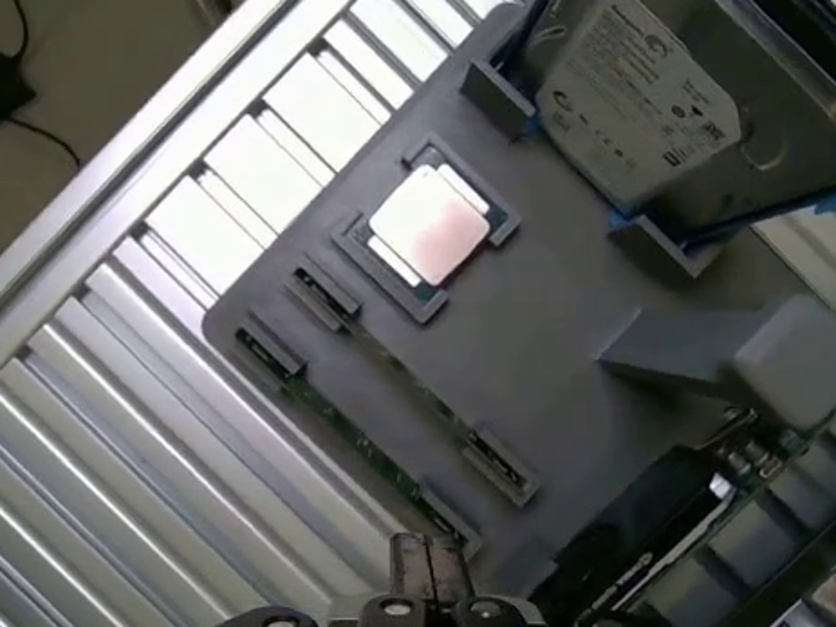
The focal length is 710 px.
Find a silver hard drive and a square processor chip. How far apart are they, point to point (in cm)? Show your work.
Silver hard drive: pixel (658, 64), depth ≈ 21.3 cm
Square processor chip: pixel (427, 223), depth ≈ 30.9 cm
Difference in the image plane ≈ 6.9 cm
Depth difference = 30.9 - 21.3 = 9.6 cm
Total distance = √(difference in the image plane² + depth difference²) = √(6.9² + 9.6²) = 11.8 cm
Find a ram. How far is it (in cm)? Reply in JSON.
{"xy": [372, 443], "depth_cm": 32.5}
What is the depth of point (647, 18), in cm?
20.1
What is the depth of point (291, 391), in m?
0.30
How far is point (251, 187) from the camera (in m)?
0.33
